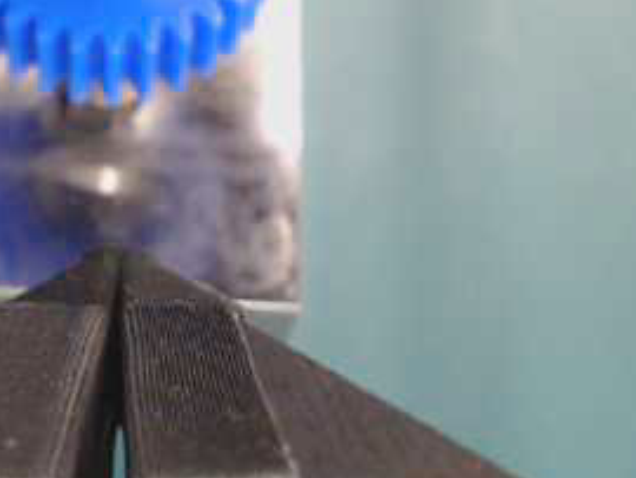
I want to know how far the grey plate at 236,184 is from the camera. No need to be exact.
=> 32 cm.
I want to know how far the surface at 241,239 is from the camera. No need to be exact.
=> 31 cm.
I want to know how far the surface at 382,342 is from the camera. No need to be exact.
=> 34 cm.
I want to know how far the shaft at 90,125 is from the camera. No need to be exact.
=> 31 cm.
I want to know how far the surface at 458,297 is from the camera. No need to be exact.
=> 34 cm.
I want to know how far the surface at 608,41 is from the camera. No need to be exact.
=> 38 cm.
